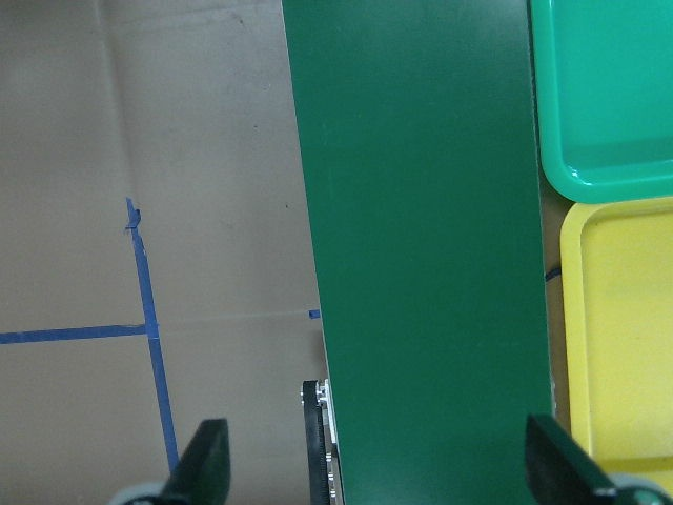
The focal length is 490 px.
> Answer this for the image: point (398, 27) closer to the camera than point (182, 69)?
Yes
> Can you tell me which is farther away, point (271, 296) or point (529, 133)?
Point (271, 296)
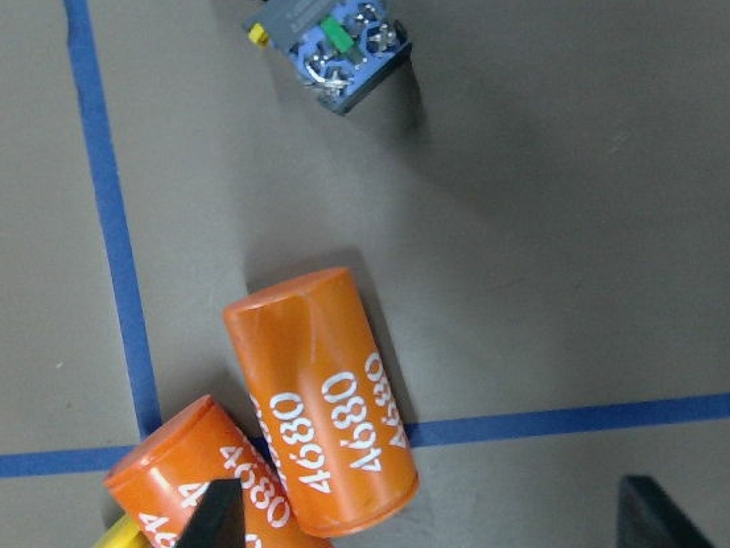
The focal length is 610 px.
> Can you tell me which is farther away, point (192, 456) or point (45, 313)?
Point (45, 313)
